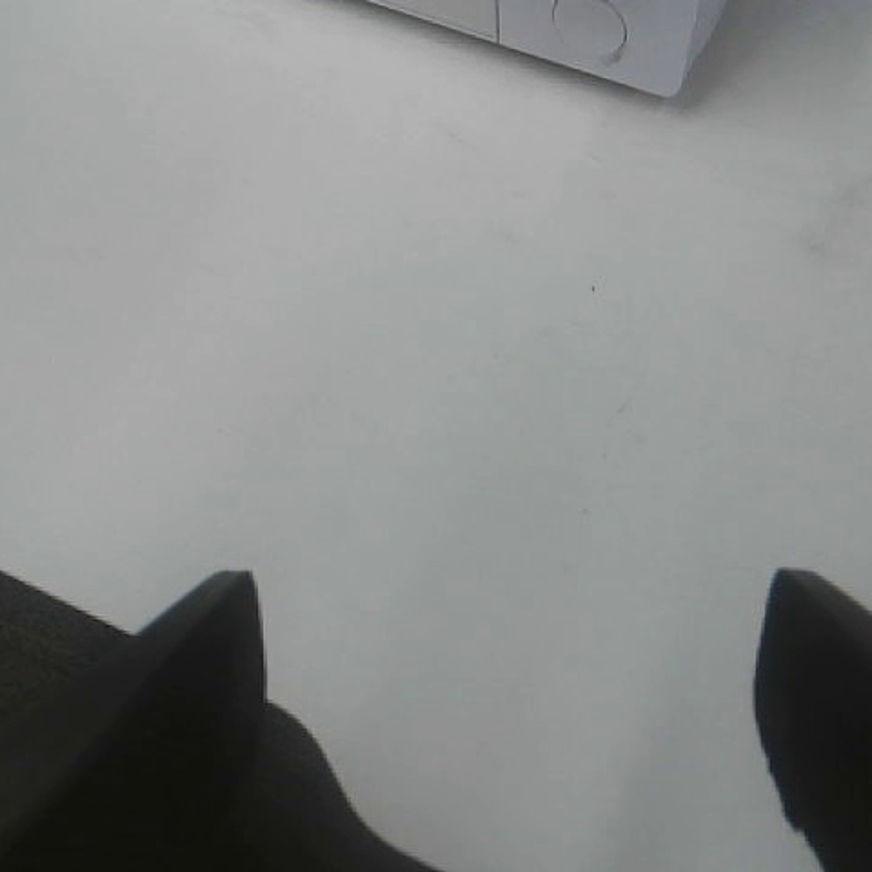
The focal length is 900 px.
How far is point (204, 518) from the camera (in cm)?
37.1
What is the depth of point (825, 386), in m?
0.39
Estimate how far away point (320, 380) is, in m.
0.40
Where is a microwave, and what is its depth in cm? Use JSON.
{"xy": [640, 44], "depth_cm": 41.4}
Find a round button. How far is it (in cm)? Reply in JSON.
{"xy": [600, 35], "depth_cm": 41.9}
